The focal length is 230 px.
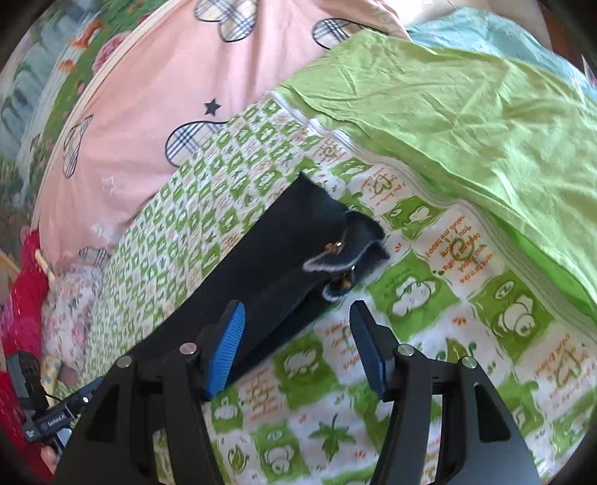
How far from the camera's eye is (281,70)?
0.446m

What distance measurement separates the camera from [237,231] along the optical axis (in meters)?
0.286

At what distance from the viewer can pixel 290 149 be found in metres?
0.311

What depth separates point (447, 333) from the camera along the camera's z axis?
9.4 centimetres

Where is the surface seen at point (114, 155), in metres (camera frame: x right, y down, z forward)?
(-0.493, -0.245, 0.440)

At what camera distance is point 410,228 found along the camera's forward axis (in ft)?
0.449

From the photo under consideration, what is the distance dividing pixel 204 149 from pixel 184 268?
30.0 cm

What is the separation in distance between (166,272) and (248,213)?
23.7 cm

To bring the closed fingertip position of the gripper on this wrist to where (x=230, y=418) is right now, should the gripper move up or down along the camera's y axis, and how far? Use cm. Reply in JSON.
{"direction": "down", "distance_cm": 10.0}

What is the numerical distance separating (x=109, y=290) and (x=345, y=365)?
0.733 m

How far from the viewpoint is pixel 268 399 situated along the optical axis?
0.132 m

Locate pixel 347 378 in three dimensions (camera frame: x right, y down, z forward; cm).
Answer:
(2.9, 7.5, 11.3)

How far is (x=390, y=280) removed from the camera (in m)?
0.130

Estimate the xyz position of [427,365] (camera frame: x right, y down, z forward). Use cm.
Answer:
(4.6, 4.2, 6.3)

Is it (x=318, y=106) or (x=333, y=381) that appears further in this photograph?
(x=318, y=106)

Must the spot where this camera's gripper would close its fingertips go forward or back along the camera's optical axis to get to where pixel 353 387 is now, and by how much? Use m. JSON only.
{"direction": "back", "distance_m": 0.021}

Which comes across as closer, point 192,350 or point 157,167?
point 192,350

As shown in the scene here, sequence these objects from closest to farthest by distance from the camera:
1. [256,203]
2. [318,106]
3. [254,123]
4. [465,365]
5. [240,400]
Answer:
1. [465,365]
2. [240,400]
3. [256,203]
4. [318,106]
5. [254,123]

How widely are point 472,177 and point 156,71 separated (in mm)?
670

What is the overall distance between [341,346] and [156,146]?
61.9cm

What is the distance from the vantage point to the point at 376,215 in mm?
170

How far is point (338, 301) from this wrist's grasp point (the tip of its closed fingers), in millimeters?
29

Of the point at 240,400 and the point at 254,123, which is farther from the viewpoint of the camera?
the point at 254,123

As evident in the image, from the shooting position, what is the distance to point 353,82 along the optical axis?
1.079ft

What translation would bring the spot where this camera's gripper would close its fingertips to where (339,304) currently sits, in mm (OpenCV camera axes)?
(27, 1, 11)

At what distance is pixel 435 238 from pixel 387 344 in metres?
0.077

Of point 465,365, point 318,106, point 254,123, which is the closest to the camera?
point 465,365
